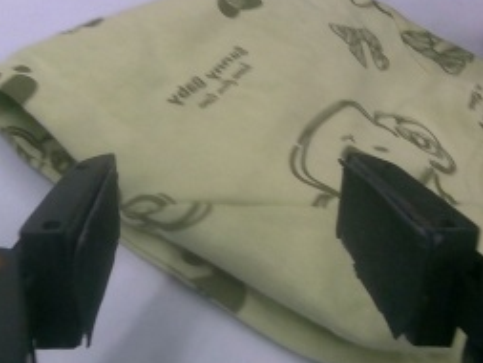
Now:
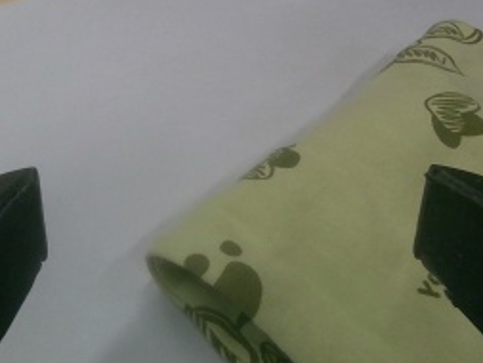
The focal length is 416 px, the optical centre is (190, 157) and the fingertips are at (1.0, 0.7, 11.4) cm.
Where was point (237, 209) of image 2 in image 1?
[39, 49]
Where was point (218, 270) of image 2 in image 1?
[6, 78]
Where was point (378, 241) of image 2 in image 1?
[145, 70]
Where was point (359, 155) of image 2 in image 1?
[152, 20]
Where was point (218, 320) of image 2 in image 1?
[22, 133]
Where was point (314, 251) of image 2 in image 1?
[91, 74]
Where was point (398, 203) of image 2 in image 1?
[172, 49]
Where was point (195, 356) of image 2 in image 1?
[3, 160]
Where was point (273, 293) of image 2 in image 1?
[47, 94]
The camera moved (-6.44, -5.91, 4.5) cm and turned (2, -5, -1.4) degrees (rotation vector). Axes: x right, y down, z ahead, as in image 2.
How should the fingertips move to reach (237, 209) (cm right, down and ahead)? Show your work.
Same point in image 1: (39, 49)
Lens distortion: small
Corrected for the turn = (39, 49) rotated by (-2, 5, 1.4) degrees = (82, 64)
Shift in x = 82 - 237 = -155 px
Pixels from centre = 82 - 190 = -108 px
Depth = (focal length * move right - pixels from centre * move ahead) / shift = (416 * (-6.44) - (-108) * 4.5) / (-155) = (-2679.04 - (-486)) / (-155) = -2193.04 / (-155) = 14.1 cm
Right of the camera = (x - centre x) * depth / focal length = (237 - 190) * 14.1 / 416 = 1.6 cm
Down from the camera = (y - centre y) * depth / focal length = (209 - 157) * 14.1 / 416 = 1.8 cm
Offset = (right, down, depth) - fingertips = (1.6, 1.8, 14.1) - (1.0, 0.7, 11.4) = (0.6, 1.1, 2.7) cm
Between the fingers? no
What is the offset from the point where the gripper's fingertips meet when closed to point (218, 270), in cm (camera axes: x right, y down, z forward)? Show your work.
Same point in image 1: (6, 78)
Lens distortion: small
Corrected for the turn = (6, 78) rotated by (-2, 5, 1.4) degrees = (51, 91)
Shift in y = 91 - 270 = -179 px
Pixels from centre = 91 - 157 = -66 px
Depth = (focal length * move down - pixels from centre * move ahead) / shift = (416 * (-5.91) - (-66) * 4.5) / (-179) = (-2458.56 - (-297)) / (-179) = -2161.56 / (-179) = 12.1 cm
Right of the camera = (x - centre x) * depth / focal length = (218 - 190) * 12.1 / 416 = 0.8 cm
Down from the camera = (y - centre y) * depth / focal length = (270 - 157) * 12.1 / 416 = 3.3 cm
Offset = (right, down, depth) - fingertips = (0.8, 3.3, 12.1) - (1.0, 0.7, 11.4) = (-0.2, 2.6, 0.7) cm
Between the fingers? no
